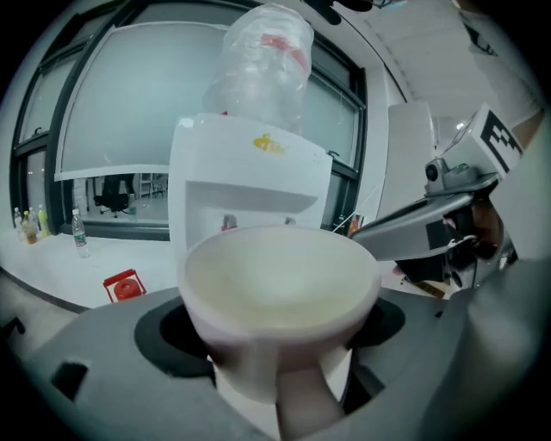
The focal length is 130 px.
nearer the camera? the spot at 198,161 or the spot at 308,147
Answer: spot at 198,161
I want to know how far the spot at 163,236 is from the camera. (in metres) No need to be exact. Just the number.
Answer: 0.60
Which is farther out, the spot at 387,182 or the spot at 211,106?
Answer: spot at 387,182
Please tell me the depth of the spot at 314,209 as seen from the camera. (in metres) No need to be exact. Just the number.
Answer: 0.27
Estimate the distance that separates the spot at 163,236 and the spot at 387,182. (in metres) No need to be exact. Just the number.
Answer: 1.72
What depth does the camera see the spot at 294,151 at? (in metres) No need to be exact. Just the number.
Answer: 0.20
